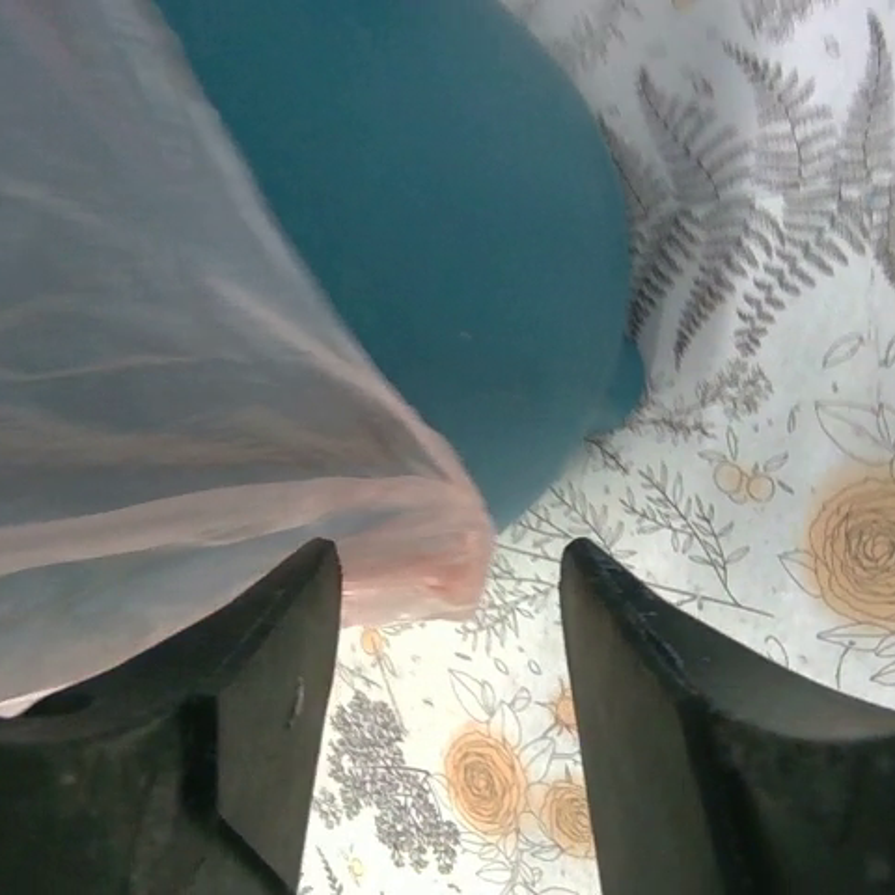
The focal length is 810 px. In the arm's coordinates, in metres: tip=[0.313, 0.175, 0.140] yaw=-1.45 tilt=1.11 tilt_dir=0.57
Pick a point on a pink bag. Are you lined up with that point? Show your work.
Pink bag: at (25, 401)
Going straight down, the gripper lands at: (737, 535)
Offset right in the picture ≈ -0.003 m
Offset up in the picture ≈ 0.023 m
Picture right, in the arm's axes = (cos(yaw), sin(yaw)) = (cos(-1.45), sin(-1.45)) = (0.121, -0.993)
Picture up, in the arm's axes = (-sin(yaw), cos(yaw)) = (0.993, 0.121)
Move = offset right * picture right + offset up * picture up = -0.003 * (0.121, -0.993) + 0.023 * (0.993, 0.121) = (0.022, 0.006) m
Goal = tip + move = (0.313, 0.175) + (0.022, 0.006) = (0.335, 0.181) m
Length of the move = sqrt(0.022^2 + 0.006^2) = 0.023 m
Lined up (within 0.02 m)? 0.023 >= 0.02, so no
